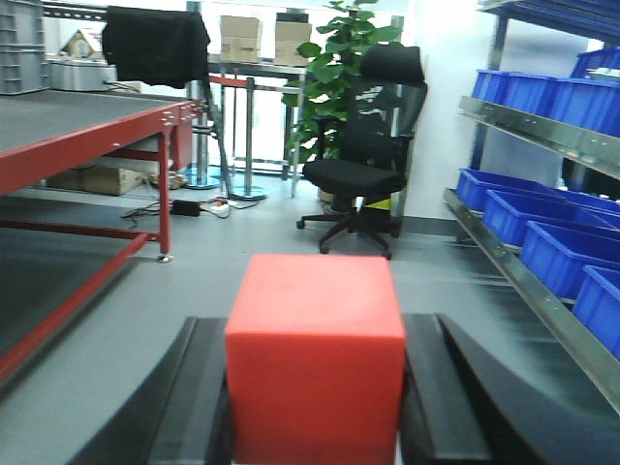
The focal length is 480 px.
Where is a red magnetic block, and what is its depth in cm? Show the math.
Location: (315, 331)
Endpoints: (228, 359), (403, 359)
Size in the image = 403 − 228 = 175 px
Actual size ≈ 3.2 cm
Depth = focal length × actual size ÷ size in the image = 480 × 3.2 ÷ 175 = 8.8 cm
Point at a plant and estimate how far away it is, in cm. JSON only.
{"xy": [334, 63], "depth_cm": 335.2}
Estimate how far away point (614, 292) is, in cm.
129.3
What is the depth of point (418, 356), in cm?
10.7
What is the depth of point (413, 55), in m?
2.818
